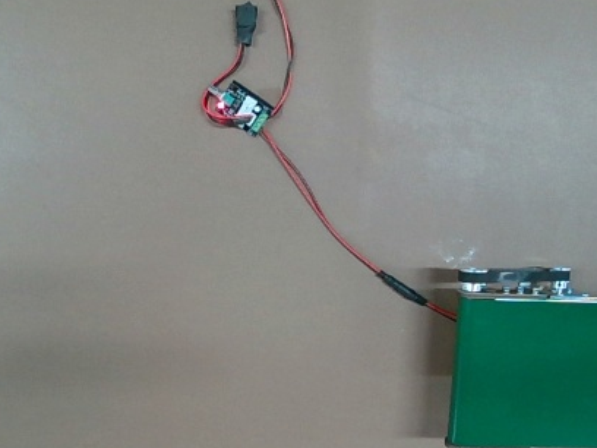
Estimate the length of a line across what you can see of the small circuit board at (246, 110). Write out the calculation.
Real span ≈ 4.8 cm
Edges: (223, 94), (264, 122)
Span in pixels = √((264 - 223)² + (122 - 94)²) = 50 px
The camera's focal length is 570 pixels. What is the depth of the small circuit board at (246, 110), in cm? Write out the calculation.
Distance from the camera = focal length × real span / span in pixels = 570 × 4.8 / 50 = 54.7 cm
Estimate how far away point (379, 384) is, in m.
0.618
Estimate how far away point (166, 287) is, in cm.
59.7
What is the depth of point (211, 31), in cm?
55.8
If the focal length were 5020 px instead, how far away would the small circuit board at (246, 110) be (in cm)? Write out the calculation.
Distance from the camera = focal length × real span / span in pixels = 5020 × 4.8 / 50 = 481.9 cm
